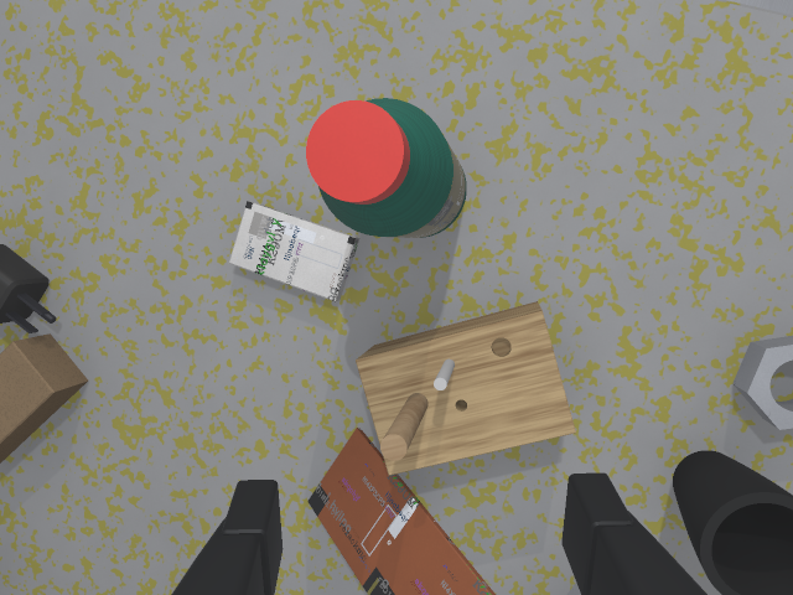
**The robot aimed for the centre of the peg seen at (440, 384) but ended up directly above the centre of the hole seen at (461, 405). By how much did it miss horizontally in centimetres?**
2.0 cm

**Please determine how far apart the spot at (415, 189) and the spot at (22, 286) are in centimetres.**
25.2 cm

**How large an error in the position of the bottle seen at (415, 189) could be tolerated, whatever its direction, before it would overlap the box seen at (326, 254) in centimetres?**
1.5 cm

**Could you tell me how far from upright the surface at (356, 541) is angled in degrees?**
52 degrees

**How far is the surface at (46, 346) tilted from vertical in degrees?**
0 degrees

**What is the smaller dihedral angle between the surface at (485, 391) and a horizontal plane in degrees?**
0 degrees

